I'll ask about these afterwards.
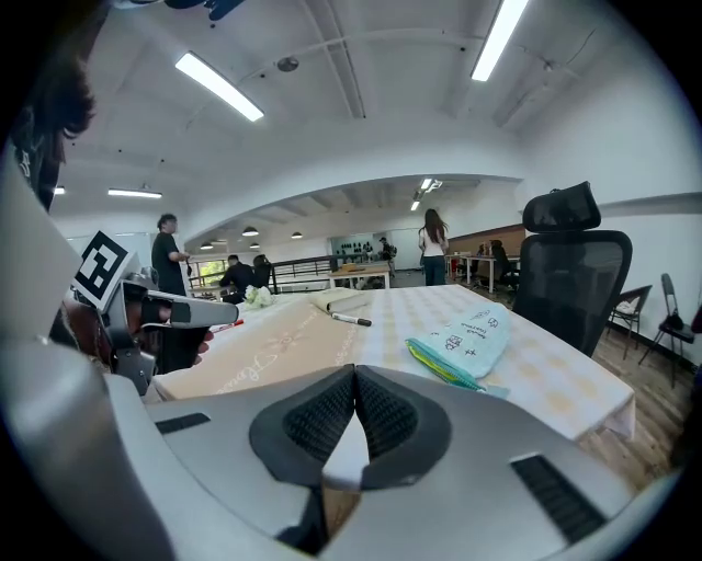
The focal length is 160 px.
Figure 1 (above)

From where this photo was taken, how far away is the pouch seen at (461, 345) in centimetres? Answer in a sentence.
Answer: The pouch seen at (461, 345) is at a depth of 24 cm.
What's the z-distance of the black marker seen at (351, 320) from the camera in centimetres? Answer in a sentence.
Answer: The distance between the lens and the black marker seen at (351, 320) is 47 cm.
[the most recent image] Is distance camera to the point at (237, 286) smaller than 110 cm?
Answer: no
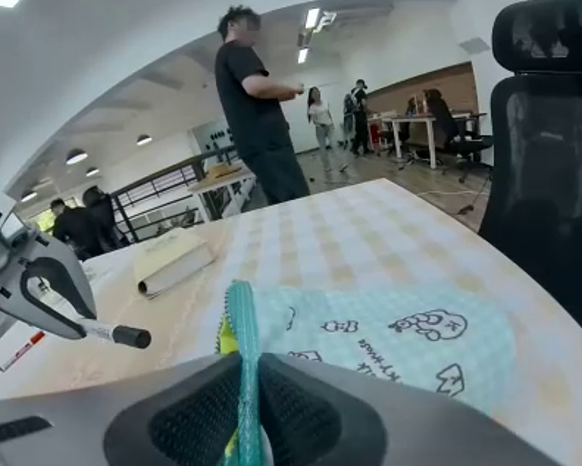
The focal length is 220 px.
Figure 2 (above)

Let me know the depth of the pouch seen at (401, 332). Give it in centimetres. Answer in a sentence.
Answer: The depth of the pouch seen at (401, 332) is 18 cm.
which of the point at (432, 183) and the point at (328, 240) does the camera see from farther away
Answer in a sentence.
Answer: Comparing the point at (328, 240) and the point at (432, 183), the more distant object is the point at (432, 183).
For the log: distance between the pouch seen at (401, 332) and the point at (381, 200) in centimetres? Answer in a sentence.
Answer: The direct distance between the pouch seen at (401, 332) and the point at (381, 200) works out to 34 cm.
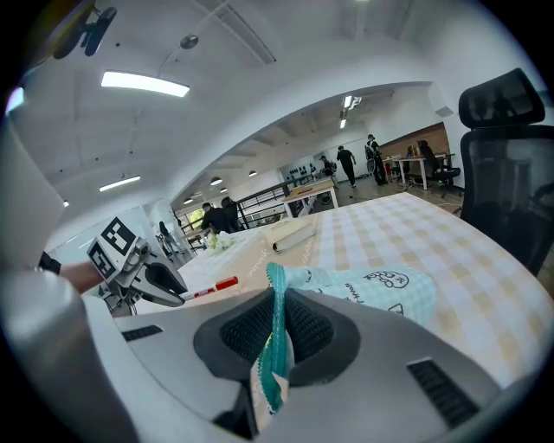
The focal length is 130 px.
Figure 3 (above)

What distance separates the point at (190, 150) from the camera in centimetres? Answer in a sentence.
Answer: The point at (190, 150) appears at a camera distance of 300 cm.
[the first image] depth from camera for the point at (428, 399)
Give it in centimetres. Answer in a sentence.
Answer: The point at (428, 399) is at a depth of 6 cm.
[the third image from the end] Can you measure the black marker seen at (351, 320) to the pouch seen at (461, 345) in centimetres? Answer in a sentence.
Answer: From the black marker seen at (351, 320) to the pouch seen at (461, 345) it is 30 cm.
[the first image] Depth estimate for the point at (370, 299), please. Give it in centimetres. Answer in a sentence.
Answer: The point at (370, 299) sits 68 cm from the camera.
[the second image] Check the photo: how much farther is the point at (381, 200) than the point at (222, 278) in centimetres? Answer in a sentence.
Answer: The camera's distance to the point at (381, 200) is greater than its distance to the point at (222, 278) by 12 cm.
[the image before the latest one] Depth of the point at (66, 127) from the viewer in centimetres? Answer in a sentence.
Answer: Along the camera's viewing axis, the point at (66, 127) is 209 cm out.
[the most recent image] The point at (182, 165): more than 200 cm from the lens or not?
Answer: yes
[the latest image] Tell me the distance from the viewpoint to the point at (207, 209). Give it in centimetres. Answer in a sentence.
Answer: The estimated depth of the point at (207, 209) from the camera is 272 cm.
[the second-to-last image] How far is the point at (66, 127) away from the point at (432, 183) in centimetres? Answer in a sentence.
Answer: Measured point to point, the point at (66, 127) and the point at (432, 183) are 535 cm apart.
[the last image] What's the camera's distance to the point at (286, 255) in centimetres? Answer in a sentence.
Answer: The depth of the point at (286, 255) is 41 cm.
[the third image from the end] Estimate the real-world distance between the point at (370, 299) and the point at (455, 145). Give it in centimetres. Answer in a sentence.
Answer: The real-world distance between the point at (370, 299) and the point at (455, 145) is approximately 365 cm.
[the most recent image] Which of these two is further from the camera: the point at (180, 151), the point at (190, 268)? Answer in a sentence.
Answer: Of the point at (180, 151) and the point at (190, 268), the one sitting further away is the point at (180, 151).
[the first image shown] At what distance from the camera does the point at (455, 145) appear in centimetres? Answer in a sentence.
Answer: From the lens, the point at (455, 145) is about 229 cm away.
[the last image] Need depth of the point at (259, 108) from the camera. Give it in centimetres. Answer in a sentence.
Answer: The point at (259, 108) is at a depth of 224 cm.
